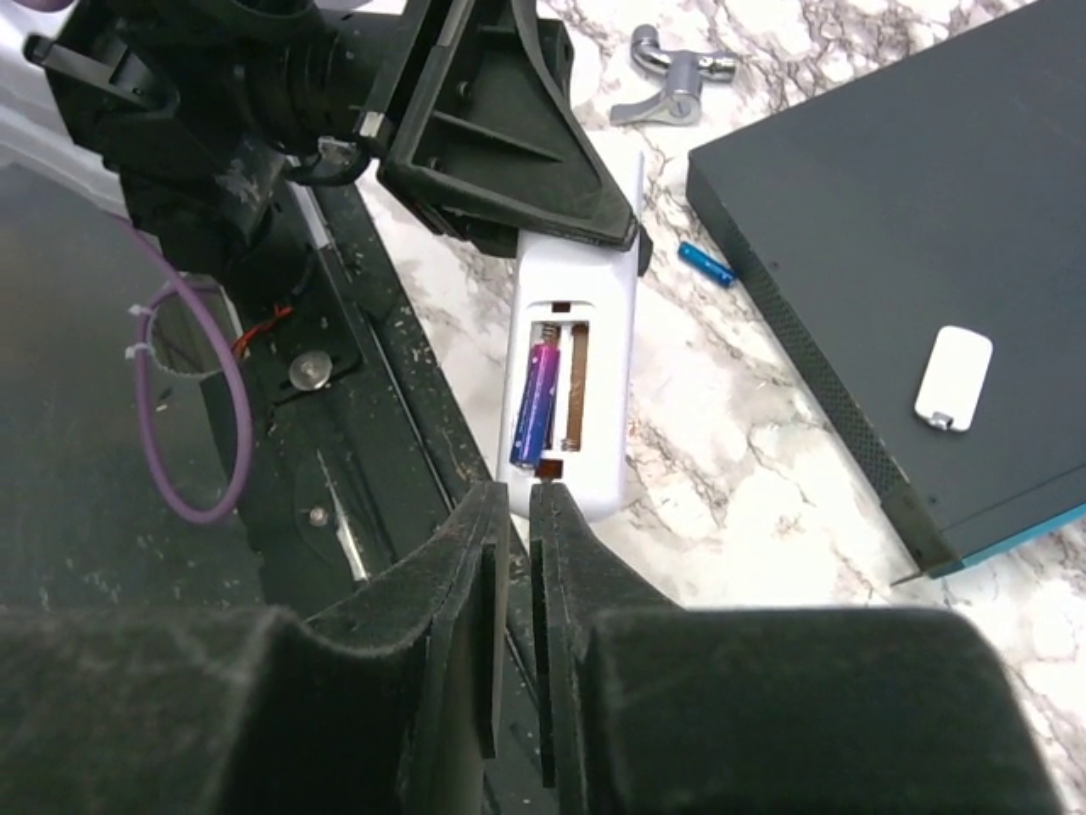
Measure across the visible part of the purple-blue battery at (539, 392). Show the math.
Actual span ~ 4.4 cm
Edges: (524, 468), (549, 343)
Span in pixels = sqrt((549 - 524)**2 + (468 - 343)**2) = 127 px
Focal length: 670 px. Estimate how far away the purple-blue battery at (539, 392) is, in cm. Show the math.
Depth = focal length * actual span / span in pixels = 670 * 4.4 / 127 = 23.2 cm
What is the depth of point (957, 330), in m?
0.358
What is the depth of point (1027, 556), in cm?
35.4
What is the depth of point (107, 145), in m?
0.314
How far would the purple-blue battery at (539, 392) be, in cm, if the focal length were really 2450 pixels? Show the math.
Depth = focal length * actual span / span in pixels = 2450 * 4.4 / 127 = 84.9 cm
